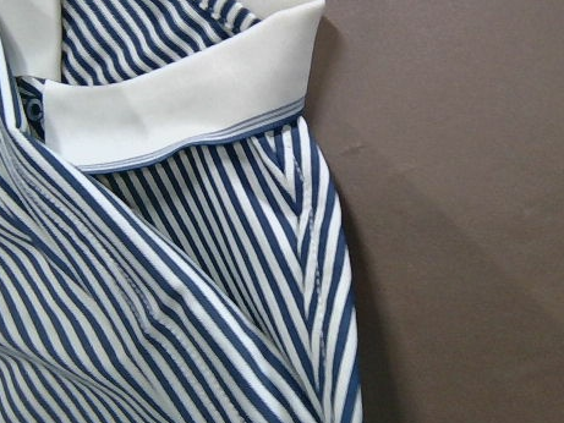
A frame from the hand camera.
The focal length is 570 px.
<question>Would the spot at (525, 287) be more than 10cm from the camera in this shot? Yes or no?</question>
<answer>yes</answer>
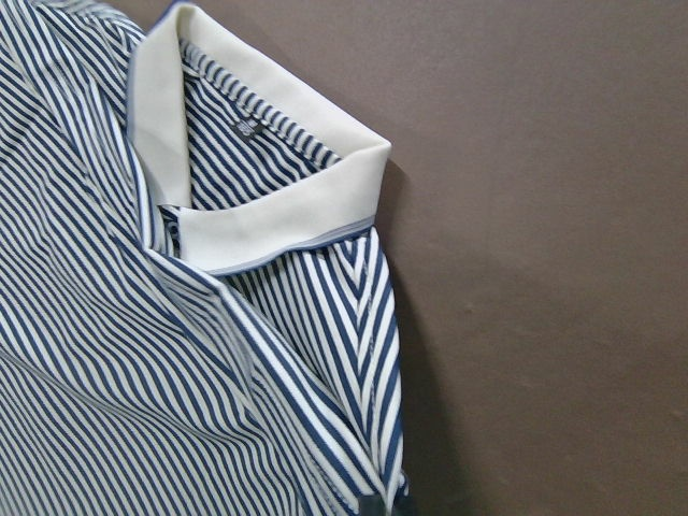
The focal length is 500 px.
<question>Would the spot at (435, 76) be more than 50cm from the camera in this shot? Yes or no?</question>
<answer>no</answer>
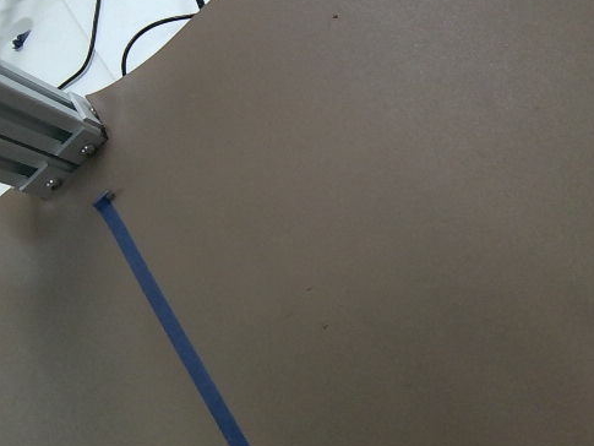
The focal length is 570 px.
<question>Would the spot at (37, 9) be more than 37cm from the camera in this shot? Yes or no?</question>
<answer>yes</answer>
